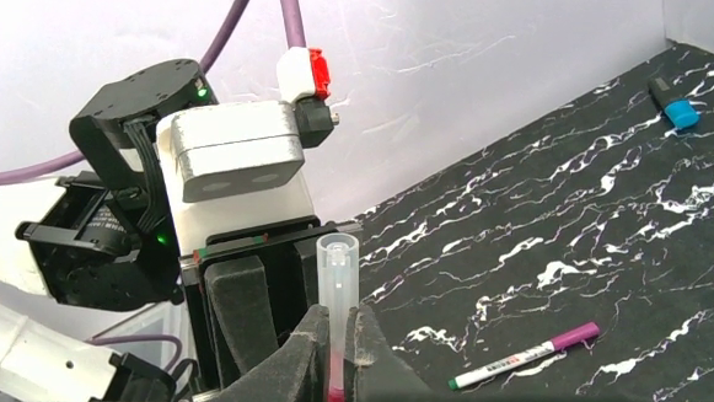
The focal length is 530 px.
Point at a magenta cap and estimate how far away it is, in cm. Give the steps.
Pixel: (589, 331)
Edges: (553, 346), (598, 327)
Apparent size = √((598 − 553)² + (346 − 327)²) = 49 px
Physical size ≈ 4.3 cm
Distance = focal length × physical size ÷ apparent size = 530 × 4.3 ÷ 49 = 46.5 cm
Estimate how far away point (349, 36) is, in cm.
65.1
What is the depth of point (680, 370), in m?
0.42
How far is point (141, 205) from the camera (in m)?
0.28
